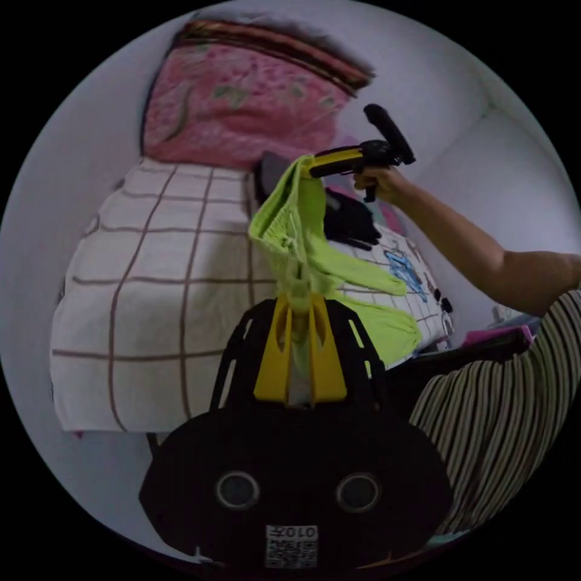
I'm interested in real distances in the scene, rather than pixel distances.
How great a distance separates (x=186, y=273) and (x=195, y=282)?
37mm

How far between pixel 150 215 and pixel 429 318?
1.62 m

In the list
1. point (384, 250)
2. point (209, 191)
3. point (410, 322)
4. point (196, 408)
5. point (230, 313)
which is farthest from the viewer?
point (384, 250)

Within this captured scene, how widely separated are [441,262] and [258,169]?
71.67 inches

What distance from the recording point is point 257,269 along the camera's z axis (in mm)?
509

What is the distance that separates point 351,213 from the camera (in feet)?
2.47

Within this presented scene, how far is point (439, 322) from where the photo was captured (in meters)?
1.04

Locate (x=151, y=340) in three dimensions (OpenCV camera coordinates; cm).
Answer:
(-31.8, 9.8, 29.2)

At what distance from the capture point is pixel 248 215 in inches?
23.91

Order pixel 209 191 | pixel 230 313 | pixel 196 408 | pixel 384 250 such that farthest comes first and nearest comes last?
pixel 384 250 → pixel 209 191 → pixel 230 313 → pixel 196 408

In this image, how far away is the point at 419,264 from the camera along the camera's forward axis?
134.0 cm

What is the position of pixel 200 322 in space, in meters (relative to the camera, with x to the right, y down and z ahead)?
(-0.223, 0.061, 0.365)

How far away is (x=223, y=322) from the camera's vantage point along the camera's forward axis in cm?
39.1

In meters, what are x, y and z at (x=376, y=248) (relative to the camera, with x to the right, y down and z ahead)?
(0.530, -0.311, 0.989)

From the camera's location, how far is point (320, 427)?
0.05 m

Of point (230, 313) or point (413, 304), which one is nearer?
point (230, 313)

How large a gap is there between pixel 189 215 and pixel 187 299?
1.057 ft

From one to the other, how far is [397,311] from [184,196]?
42.36 inches

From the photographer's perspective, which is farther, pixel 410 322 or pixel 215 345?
pixel 410 322

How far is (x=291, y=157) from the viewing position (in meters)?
0.63

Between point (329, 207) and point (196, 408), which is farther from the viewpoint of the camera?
point (329, 207)

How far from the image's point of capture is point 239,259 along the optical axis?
49.6cm

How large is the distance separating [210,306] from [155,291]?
15.2 centimetres
